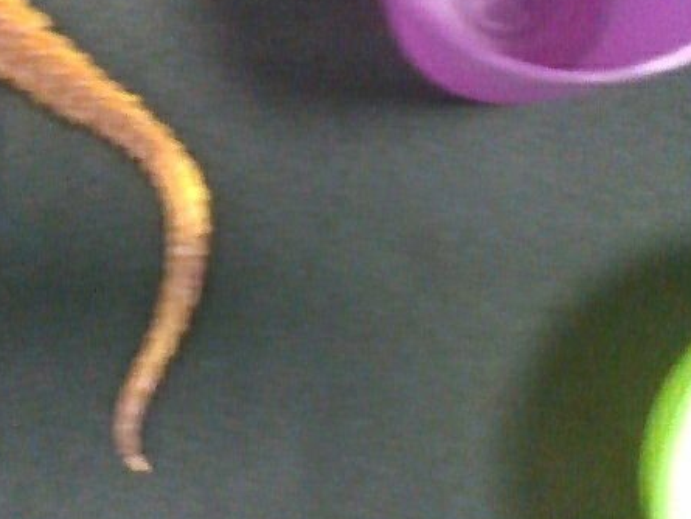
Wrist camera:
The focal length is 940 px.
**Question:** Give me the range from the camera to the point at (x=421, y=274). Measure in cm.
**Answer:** 23.7

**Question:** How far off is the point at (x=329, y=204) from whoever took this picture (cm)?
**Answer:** 23.8

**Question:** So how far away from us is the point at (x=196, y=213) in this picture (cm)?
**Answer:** 23.5

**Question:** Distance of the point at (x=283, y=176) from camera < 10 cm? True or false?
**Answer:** false

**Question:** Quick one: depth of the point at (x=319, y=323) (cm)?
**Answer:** 23.8

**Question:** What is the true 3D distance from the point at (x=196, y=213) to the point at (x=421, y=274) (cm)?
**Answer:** 5.8

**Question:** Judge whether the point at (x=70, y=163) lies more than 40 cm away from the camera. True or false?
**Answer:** false

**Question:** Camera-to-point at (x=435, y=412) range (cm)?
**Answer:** 23.8

